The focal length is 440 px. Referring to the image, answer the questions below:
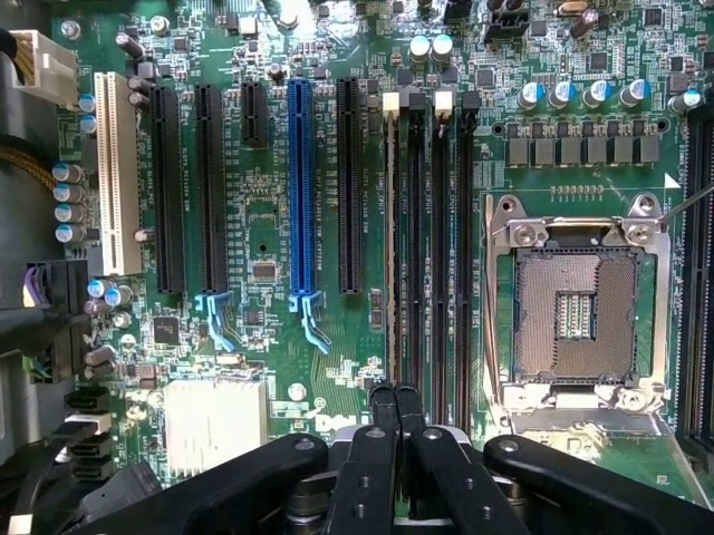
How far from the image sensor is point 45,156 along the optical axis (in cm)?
19.8

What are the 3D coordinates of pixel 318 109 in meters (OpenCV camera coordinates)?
(-0.017, -0.071, 0.191)

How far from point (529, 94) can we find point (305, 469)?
0.16 metres

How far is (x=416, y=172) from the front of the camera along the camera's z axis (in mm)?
187

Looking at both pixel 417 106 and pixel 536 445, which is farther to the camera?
pixel 417 106

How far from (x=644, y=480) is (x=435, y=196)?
0.507 feet

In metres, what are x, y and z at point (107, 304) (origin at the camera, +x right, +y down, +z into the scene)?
(-0.114, 0.015, 0.200)

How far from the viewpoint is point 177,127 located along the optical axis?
0.20 m

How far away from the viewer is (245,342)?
201 millimetres

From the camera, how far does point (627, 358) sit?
18.6 centimetres

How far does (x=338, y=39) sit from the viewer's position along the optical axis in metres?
0.19

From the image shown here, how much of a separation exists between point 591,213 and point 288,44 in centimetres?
15.0

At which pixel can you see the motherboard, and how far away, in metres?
(280, 190), 0.195 metres

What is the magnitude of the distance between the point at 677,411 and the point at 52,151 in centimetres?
30.3

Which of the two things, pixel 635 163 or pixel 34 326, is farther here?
pixel 635 163

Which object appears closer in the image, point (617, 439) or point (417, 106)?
point (417, 106)

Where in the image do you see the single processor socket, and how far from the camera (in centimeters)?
(581, 311), 18.7 centimeters

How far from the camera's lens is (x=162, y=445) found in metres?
0.21

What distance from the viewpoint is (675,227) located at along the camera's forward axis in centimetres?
18.2
